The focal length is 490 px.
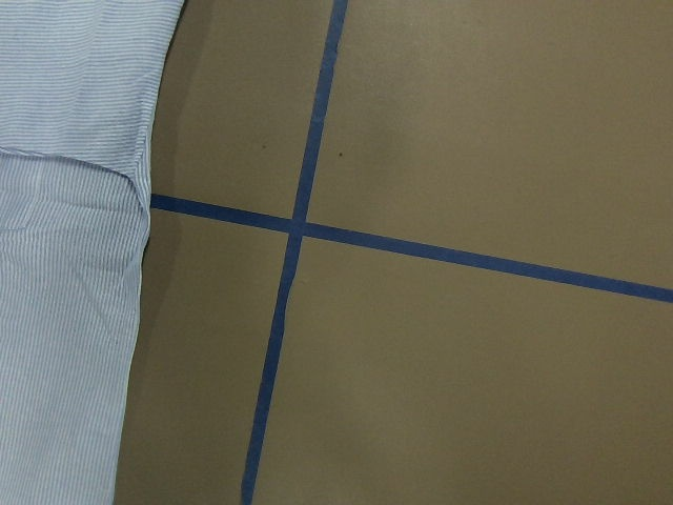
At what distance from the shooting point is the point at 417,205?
352mm

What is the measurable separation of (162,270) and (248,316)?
6.8 centimetres

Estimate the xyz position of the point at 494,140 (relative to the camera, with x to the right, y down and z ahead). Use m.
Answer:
(0.114, -0.081, 0.354)

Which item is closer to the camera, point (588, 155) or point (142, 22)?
point (142, 22)

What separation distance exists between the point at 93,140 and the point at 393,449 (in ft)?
0.995

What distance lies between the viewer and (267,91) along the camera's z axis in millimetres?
341

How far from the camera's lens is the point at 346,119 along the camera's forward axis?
34.6 centimetres

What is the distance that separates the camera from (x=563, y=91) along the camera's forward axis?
356 mm

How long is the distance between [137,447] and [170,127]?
22.7 centimetres

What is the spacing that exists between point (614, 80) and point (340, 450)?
33.9 centimetres

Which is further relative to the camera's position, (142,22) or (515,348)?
(515,348)

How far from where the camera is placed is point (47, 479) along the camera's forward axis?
13.28 inches

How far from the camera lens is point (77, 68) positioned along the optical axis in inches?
12.84

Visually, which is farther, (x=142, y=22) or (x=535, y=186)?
(x=535, y=186)

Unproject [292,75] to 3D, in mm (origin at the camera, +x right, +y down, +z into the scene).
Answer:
(-32, -124, 342)

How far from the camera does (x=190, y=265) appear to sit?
1.122 ft

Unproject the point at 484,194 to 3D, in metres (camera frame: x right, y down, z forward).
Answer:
(0.107, -0.042, 0.355)

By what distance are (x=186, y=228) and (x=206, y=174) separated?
41mm

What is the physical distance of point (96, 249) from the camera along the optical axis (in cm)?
33.4

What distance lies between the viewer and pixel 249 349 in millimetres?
347

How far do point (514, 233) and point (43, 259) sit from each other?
332mm
